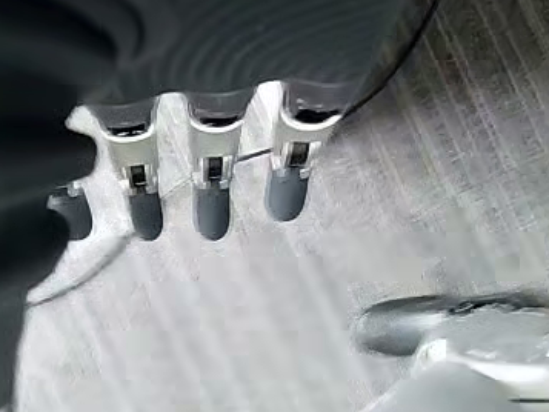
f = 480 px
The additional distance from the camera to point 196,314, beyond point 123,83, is 22 in.
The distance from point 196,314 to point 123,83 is 23 in.
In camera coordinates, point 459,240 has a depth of 24 in.
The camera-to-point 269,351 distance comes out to 25 in.
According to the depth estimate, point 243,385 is 25 in from the camera.
